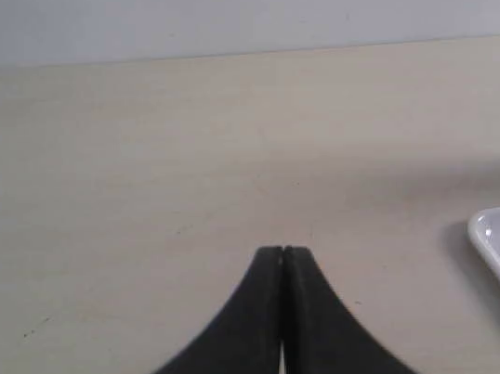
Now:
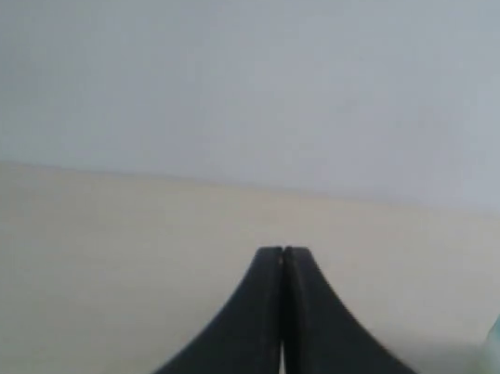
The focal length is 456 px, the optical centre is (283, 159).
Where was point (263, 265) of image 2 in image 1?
on the gripper
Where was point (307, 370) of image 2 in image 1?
on the gripper
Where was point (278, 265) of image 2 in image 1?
on the gripper
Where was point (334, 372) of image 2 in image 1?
on the gripper
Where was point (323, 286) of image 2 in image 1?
on the gripper
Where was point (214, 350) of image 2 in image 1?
on the gripper
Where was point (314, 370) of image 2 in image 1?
on the gripper
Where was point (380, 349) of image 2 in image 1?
on the gripper
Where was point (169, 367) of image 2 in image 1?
on the gripper
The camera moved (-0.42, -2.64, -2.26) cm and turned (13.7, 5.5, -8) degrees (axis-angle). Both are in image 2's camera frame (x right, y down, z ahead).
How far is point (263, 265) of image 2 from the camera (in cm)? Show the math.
In image 1: it moves with the camera, so can't triangulate
Depth by eye: about 10.2 cm
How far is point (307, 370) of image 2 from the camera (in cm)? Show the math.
In image 1: it moves with the camera, so can't triangulate
Depth by eye: about 6.6 cm
